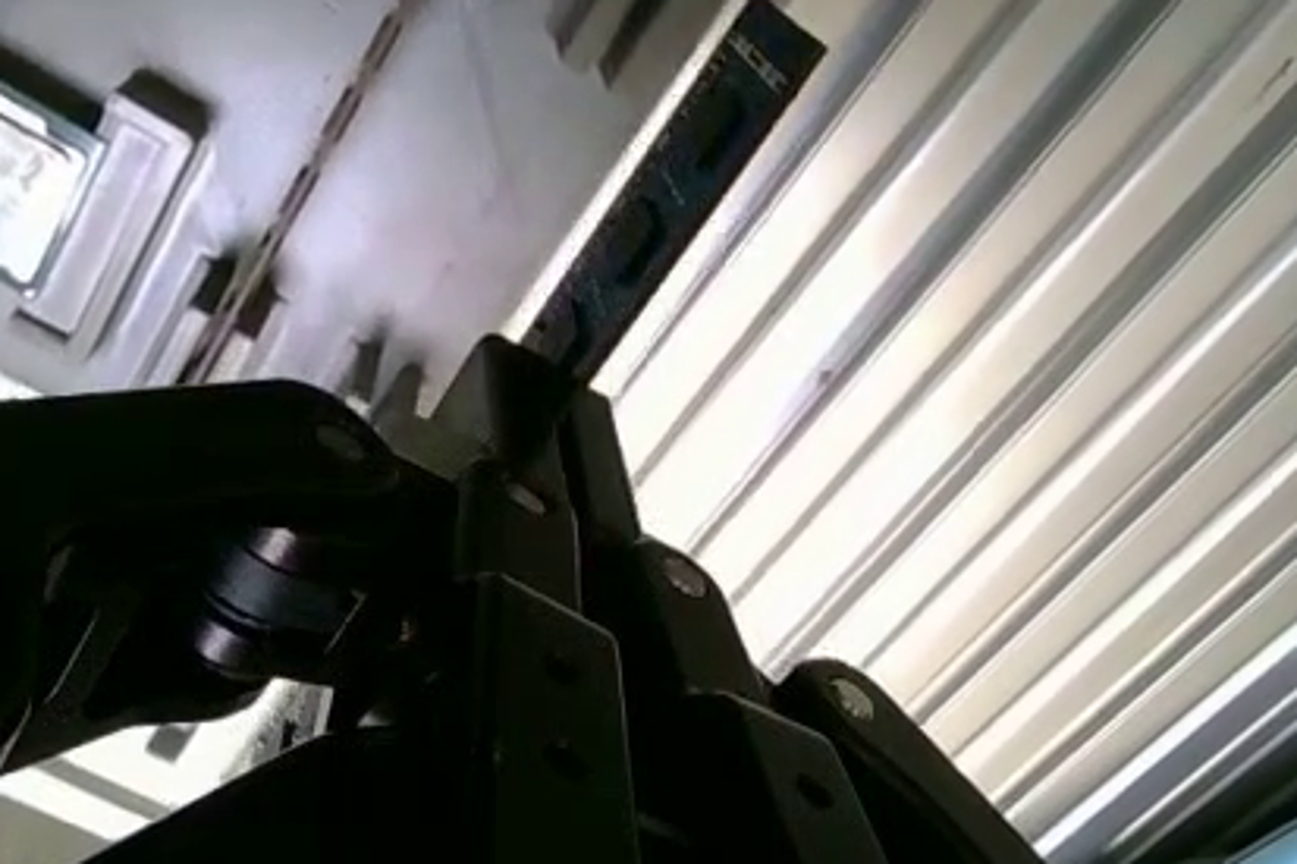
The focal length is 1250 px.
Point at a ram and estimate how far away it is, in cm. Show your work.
Position in the image: (676, 174)
Edge pixels: (555, 362), (790, 20)
Size in the image = √((790 - 555)² + (362 - 20)²) = 415 px
Actual size ≈ 4.8 cm
Depth = focal length · actual size / size in the image = 1250 · 4.8 / 415 = 14.5 cm
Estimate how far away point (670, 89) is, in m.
0.24
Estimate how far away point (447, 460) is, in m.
0.13
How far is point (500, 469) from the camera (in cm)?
12.5
